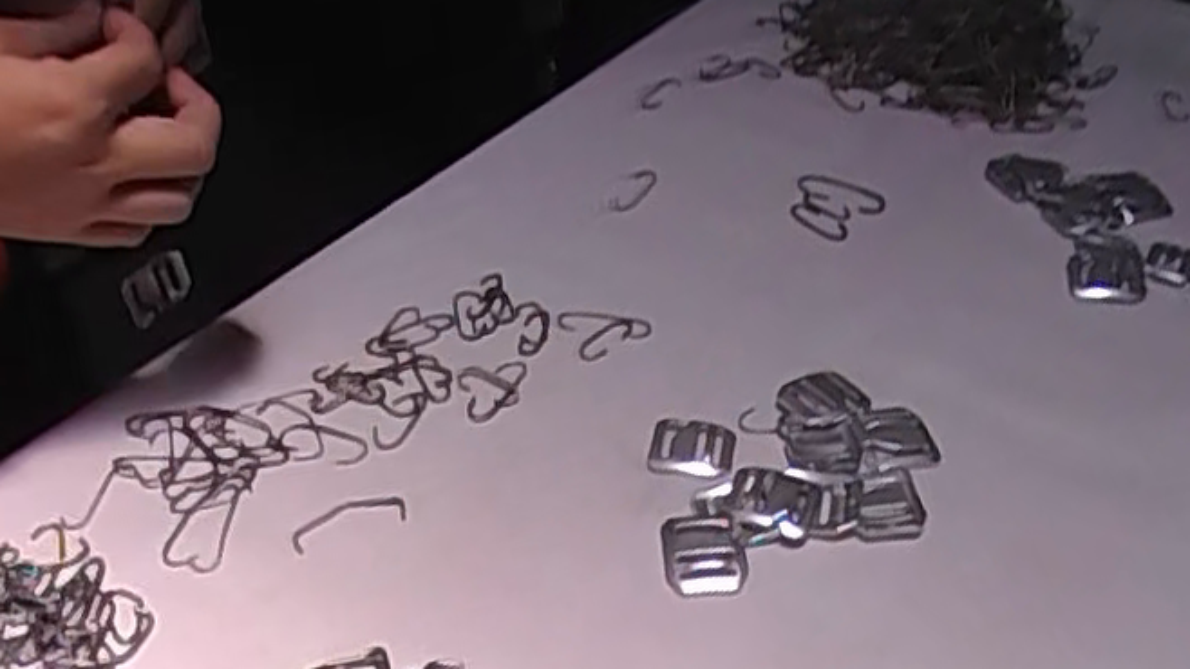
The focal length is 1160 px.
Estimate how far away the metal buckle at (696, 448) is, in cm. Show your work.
Edges: (650, 441), (734, 453)
Actual size ≈ 3.5 cm
Apparent size = √((734 - 650)² + (453 - 441)²) = 85 px
Depth = focal length · actual size / apparent size = 1160 · 3.5 / 85 = 47.8 cm
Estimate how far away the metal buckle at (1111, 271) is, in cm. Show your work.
Edges: (1065, 272), (1144, 273)
Actual size ≈ 3.9 cm
Apparent size = √((1144 - 1065)² + (273 - 272)²) = 79 px
Depth = focal length · actual size / apparent size = 1160 · 3.9 / 79 = 57.3 cm
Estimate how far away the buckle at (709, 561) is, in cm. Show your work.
Edges: (662, 557), (747, 557)
Actual size ≈ 3.2 cm
Apparent size = 747 - 662 = 85 px
Depth = focal length · actual size / apparent size = 1160 · 3.2 / 85 = 43.7 cm
